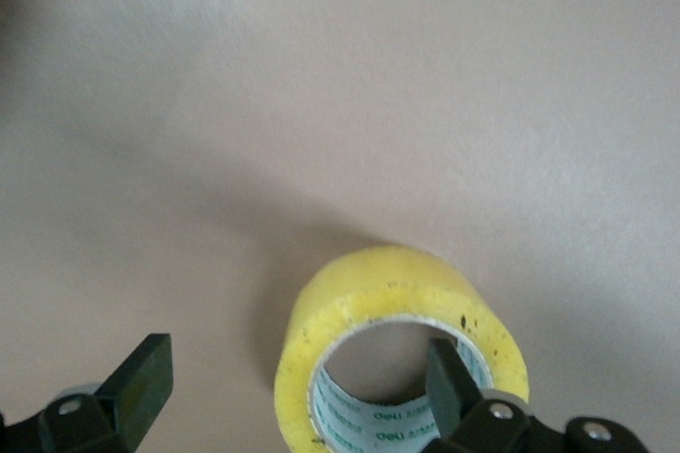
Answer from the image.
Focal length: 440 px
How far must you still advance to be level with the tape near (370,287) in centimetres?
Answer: 1.1 centimeters.
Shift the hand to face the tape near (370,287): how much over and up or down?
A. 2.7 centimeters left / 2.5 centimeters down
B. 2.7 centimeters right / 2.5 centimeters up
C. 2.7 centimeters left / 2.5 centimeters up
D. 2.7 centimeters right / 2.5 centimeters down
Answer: B.
